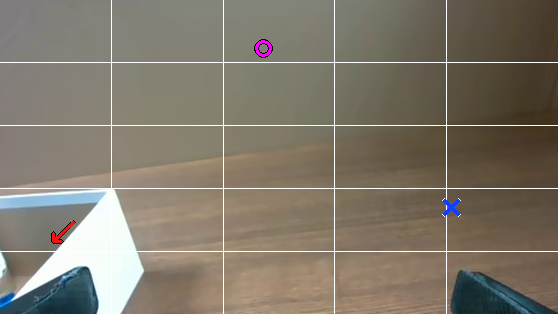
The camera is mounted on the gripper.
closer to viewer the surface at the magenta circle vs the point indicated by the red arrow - The point indicated by the red arrow
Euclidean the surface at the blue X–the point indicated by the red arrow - 43.8 cm
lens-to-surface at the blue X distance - 43.1 cm
